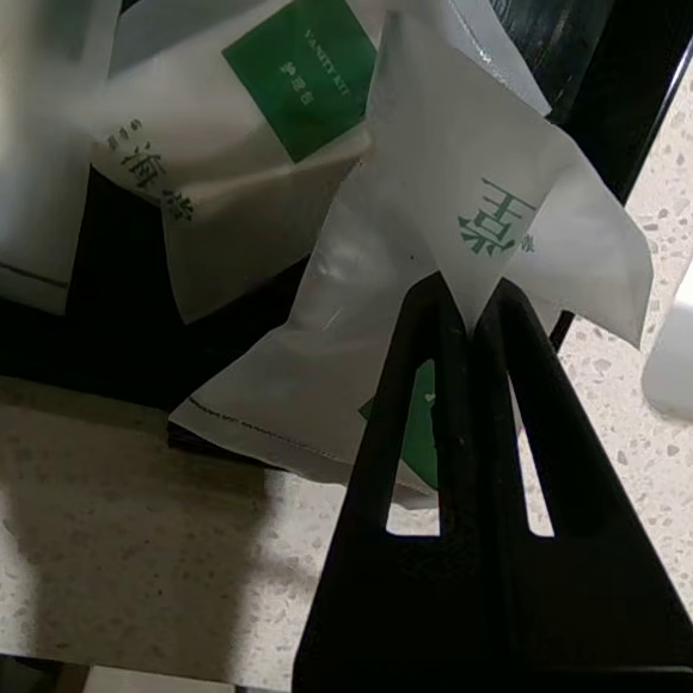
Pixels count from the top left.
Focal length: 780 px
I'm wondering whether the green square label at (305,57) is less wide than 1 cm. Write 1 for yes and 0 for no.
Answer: 0
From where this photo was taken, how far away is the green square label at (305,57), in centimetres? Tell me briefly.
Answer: The green square label at (305,57) sits 16.8 cm from the camera.
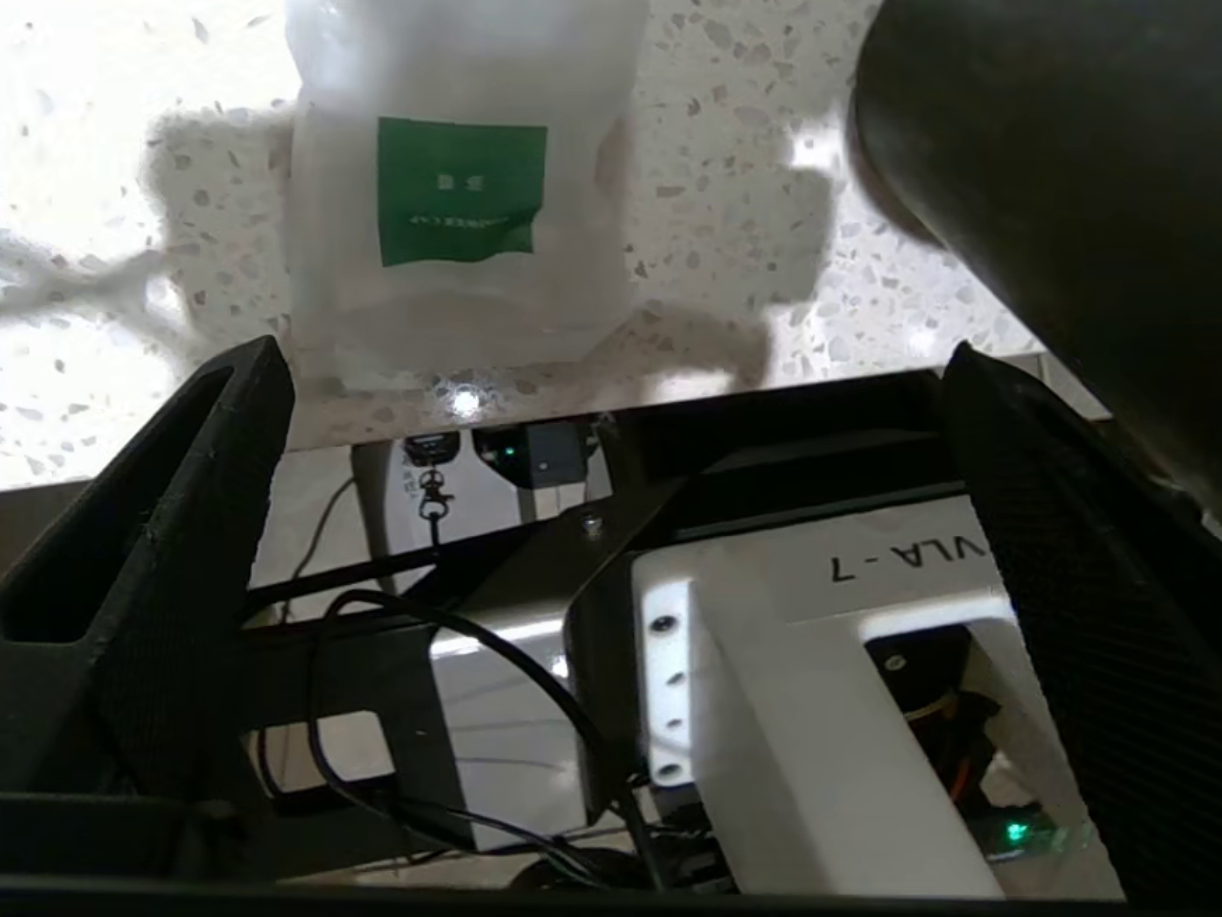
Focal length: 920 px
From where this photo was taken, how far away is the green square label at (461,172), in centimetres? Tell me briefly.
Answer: The green square label at (461,172) sits 16.2 cm from the camera.
